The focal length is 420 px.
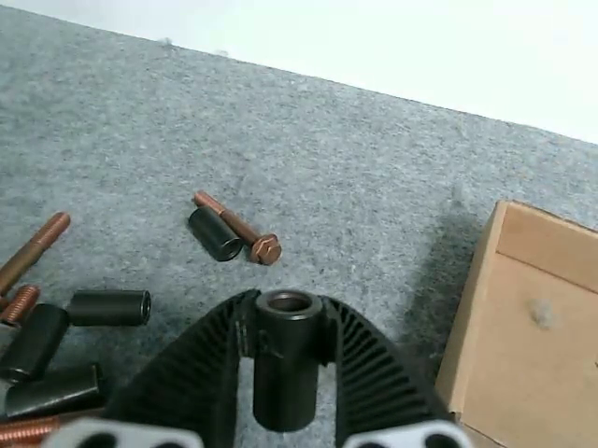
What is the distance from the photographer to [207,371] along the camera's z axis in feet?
0.297

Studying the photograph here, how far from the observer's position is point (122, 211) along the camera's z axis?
26.4 centimetres

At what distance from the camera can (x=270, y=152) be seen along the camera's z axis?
33.0 centimetres

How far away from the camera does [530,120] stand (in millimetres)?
417

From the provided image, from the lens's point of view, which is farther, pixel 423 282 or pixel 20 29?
pixel 20 29

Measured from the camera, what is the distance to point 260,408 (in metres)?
0.121

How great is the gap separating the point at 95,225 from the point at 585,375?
0.944 ft

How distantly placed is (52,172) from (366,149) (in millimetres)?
231

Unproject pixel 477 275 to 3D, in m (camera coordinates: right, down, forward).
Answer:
(0.086, 0.026, 0.215)

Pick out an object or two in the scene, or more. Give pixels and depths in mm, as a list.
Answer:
- upright black sleeve (283,364): 114 mm
- box (533,327): 242 mm

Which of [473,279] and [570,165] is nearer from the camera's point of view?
[473,279]

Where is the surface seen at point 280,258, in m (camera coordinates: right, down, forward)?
(-0.017, 0.020, 0.254)

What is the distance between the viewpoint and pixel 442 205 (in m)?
0.311

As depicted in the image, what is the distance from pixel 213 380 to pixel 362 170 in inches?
10.24

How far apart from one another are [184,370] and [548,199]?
0.330 meters

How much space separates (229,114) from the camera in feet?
1.183

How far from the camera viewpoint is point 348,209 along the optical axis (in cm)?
29.4

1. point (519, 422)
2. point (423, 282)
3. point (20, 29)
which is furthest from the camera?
point (20, 29)
